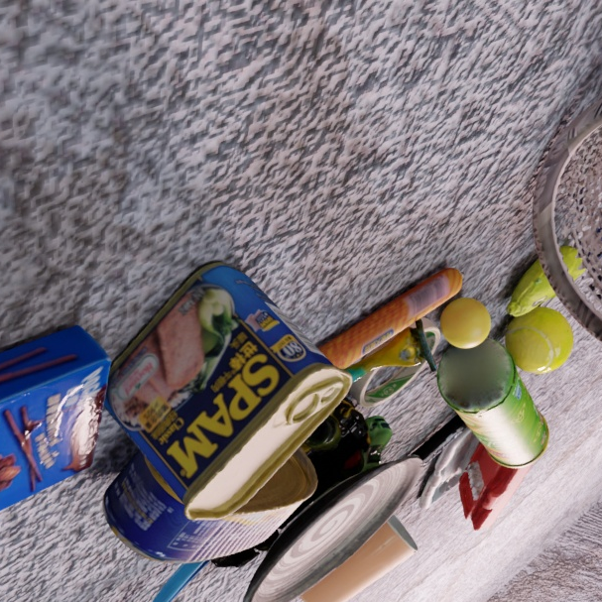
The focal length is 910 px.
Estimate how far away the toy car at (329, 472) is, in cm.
67.4
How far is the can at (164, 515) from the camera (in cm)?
55.6
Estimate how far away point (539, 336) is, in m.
0.842
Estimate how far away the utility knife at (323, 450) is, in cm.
75.5
